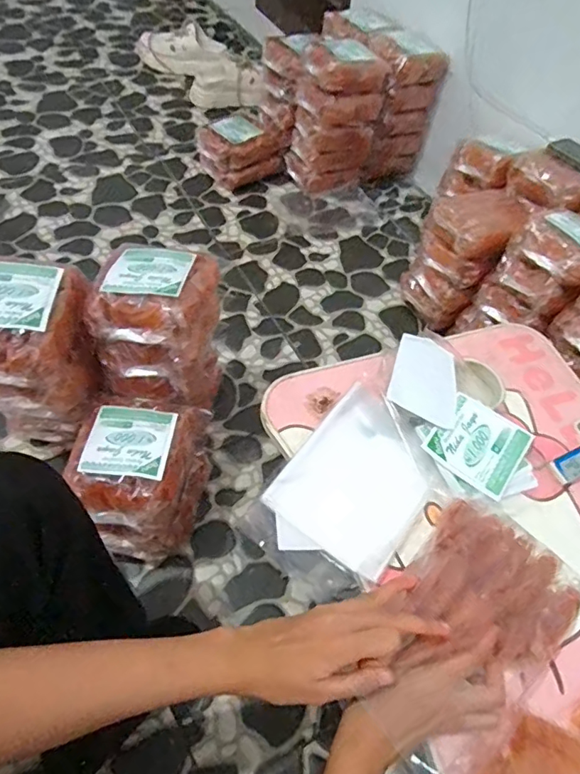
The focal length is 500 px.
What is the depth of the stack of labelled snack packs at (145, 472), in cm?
66.5
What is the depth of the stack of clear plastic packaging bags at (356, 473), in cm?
52.3
